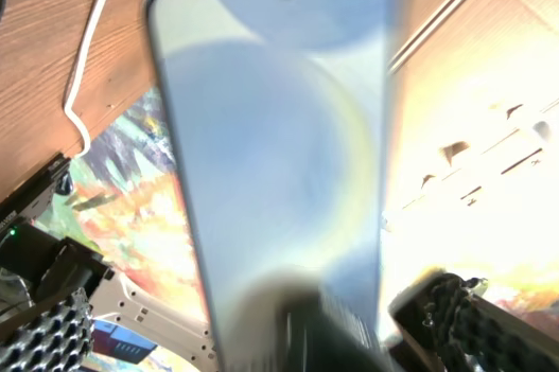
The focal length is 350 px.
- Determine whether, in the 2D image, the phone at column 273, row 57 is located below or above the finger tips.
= above
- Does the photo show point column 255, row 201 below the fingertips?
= no
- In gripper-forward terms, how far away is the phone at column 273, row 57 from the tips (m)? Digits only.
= 0.023
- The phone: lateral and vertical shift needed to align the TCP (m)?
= 0.007 to the right, 0.062 up
